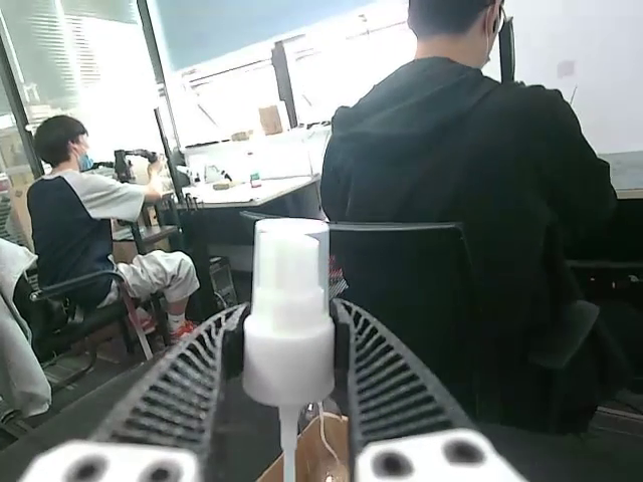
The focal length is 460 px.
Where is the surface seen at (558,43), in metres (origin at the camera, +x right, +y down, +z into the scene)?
(0.729, -0.577, 1.369)

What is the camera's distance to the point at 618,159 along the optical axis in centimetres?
129.3

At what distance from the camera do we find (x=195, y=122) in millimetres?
2244

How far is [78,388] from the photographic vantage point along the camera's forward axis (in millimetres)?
1666

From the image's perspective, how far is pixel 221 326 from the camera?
112 mm

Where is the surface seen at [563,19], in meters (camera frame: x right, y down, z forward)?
(0.729, -0.636, 1.339)

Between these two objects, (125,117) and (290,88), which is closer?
(290,88)

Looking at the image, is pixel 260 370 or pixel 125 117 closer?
pixel 260 370

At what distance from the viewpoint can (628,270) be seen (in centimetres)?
108.1

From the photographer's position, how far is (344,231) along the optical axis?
2.099ft

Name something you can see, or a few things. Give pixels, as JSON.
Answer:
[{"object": "thin dip tube", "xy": [288, 447]}]

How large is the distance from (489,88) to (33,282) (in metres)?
1.442

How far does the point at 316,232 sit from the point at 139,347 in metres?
1.730

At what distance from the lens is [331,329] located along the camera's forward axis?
113 mm

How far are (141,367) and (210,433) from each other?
2.173 ft

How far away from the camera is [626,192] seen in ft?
3.450

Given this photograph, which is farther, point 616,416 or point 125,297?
point 125,297

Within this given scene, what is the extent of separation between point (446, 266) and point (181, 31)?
199.6 cm
